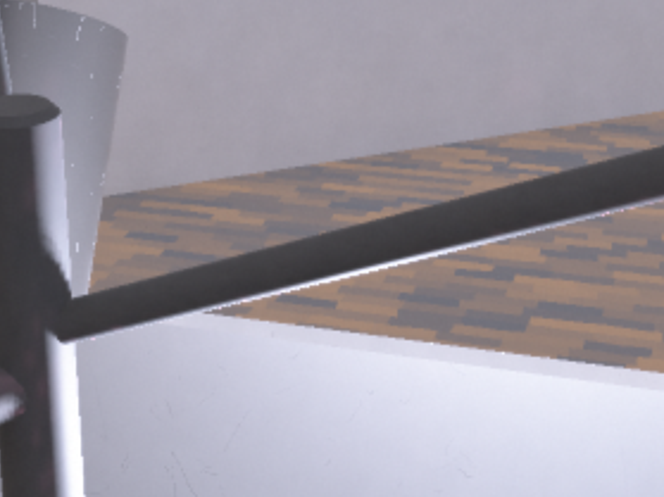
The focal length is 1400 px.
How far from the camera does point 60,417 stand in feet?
1.020

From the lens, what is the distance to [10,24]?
44.6cm

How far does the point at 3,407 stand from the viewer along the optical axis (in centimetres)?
30.1

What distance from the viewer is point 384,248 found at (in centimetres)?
27.6

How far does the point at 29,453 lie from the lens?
31.2cm

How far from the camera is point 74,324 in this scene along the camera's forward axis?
301 millimetres

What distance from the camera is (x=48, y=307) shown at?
29.9 cm

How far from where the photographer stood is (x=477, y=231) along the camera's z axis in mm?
271

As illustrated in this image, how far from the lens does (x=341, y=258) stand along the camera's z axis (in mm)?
279
